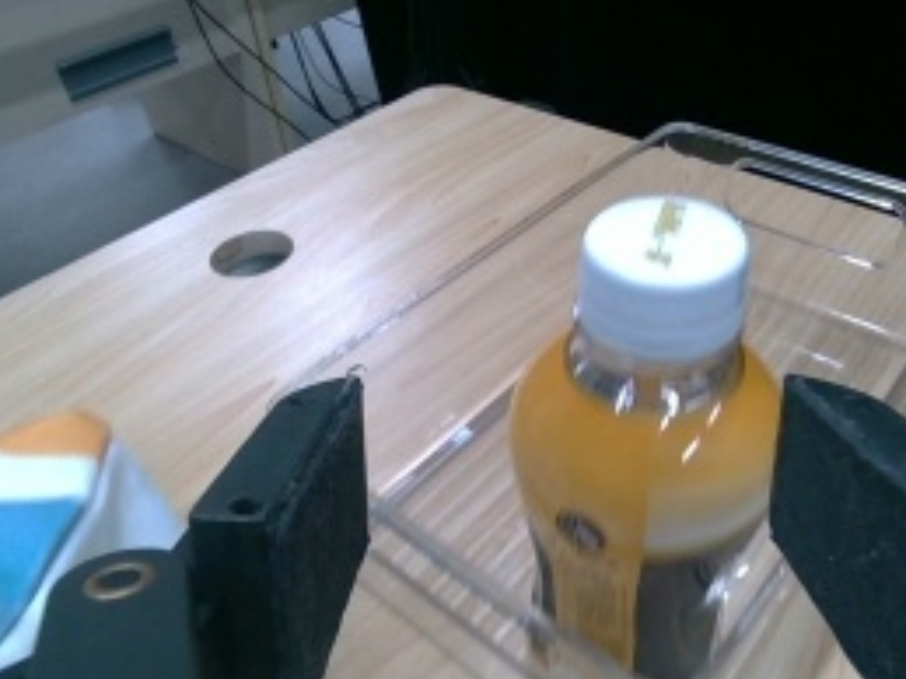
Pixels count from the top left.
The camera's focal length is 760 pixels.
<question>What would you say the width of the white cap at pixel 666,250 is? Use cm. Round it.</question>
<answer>3 cm</answer>
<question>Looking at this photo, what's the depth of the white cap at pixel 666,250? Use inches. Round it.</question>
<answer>5 in</answer>
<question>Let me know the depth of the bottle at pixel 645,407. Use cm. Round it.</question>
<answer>14 cm</answer>
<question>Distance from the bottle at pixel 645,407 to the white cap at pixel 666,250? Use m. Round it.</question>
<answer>0.03 m</answer>
